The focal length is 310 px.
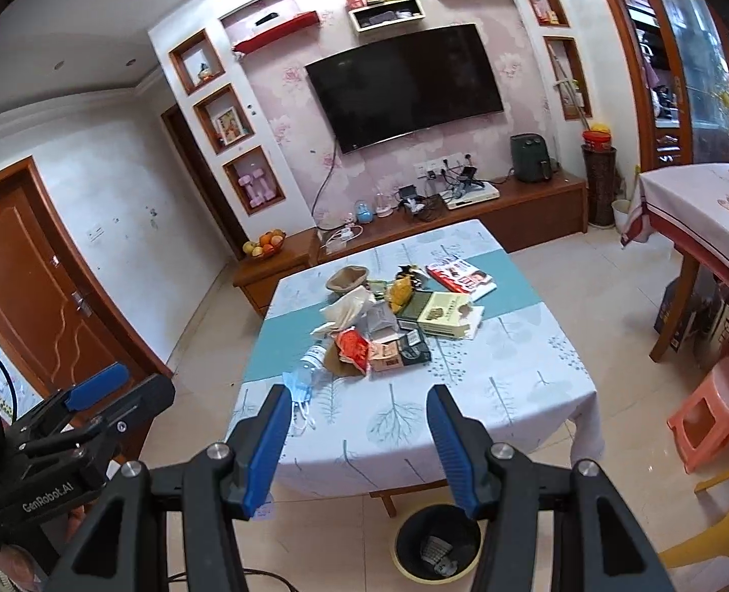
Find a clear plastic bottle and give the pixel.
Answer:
(314, 359)

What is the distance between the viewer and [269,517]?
95.4cm

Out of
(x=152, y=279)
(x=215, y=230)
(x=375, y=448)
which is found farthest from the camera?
(x=215, y=230)

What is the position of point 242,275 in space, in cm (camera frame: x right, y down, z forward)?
(-70.1, -12.3, 169.1)

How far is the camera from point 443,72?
57.35 inches

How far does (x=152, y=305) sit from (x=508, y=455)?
2686mm

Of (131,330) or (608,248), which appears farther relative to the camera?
(131,330)

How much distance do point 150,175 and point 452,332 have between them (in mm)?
3111

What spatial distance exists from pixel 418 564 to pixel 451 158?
6.852 ft

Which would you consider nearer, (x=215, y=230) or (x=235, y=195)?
(x=235, y=195)

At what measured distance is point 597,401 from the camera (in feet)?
1.162

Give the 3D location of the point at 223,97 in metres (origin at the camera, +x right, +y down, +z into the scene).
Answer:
(-0.863, -1.246, 1.484)

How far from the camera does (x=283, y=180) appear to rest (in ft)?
5.804

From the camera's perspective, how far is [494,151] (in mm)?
1784

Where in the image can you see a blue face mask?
(296, 392)

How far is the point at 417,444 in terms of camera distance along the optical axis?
40.5 centimetres

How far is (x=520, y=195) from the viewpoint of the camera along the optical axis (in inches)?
62.62

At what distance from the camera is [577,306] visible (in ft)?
4.127

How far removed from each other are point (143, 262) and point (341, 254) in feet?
5.709
